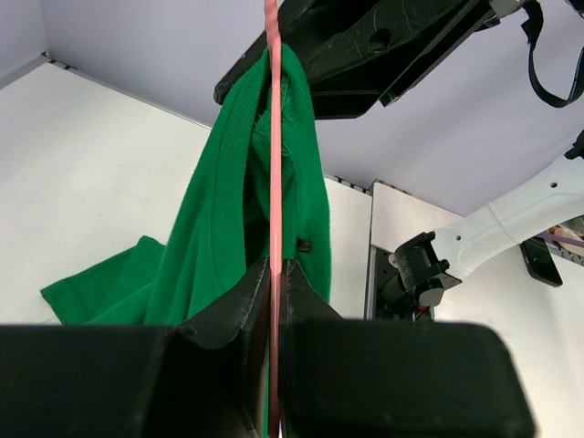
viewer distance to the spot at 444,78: 61.3 cm
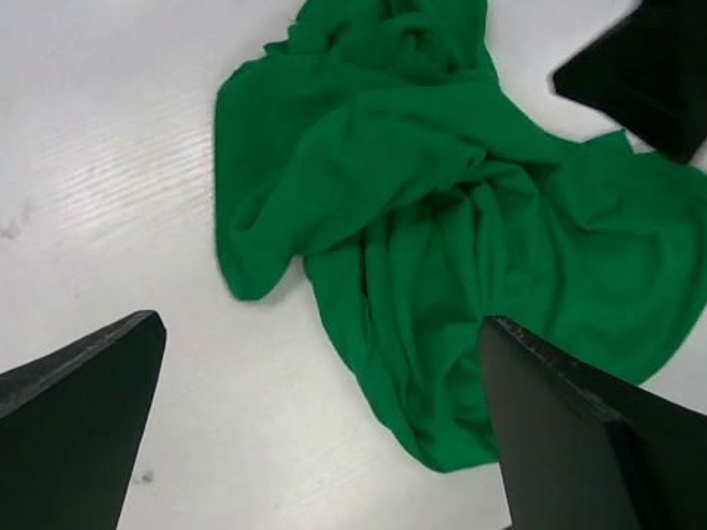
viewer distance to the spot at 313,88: 37.3 cm
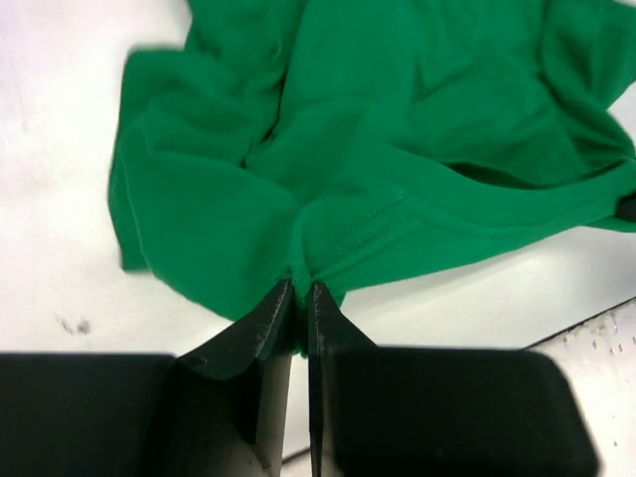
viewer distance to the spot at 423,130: 28.0 cm
